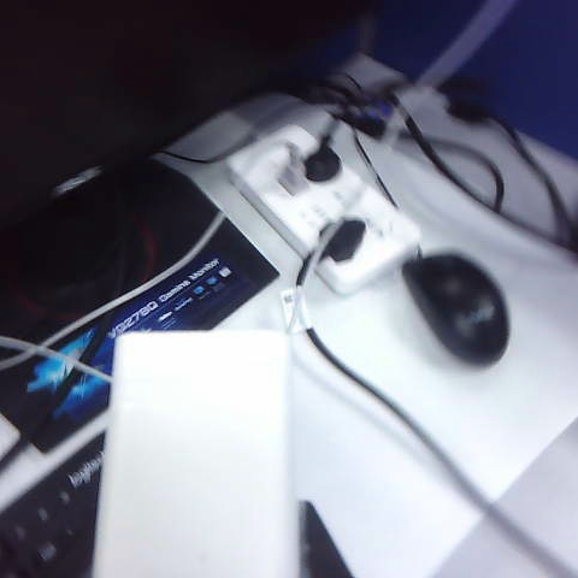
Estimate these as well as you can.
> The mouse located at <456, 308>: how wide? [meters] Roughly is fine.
0.06 meters.
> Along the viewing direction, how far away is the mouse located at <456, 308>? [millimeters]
423 millimeters.
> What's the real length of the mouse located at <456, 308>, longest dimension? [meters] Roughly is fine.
0.10 meters.
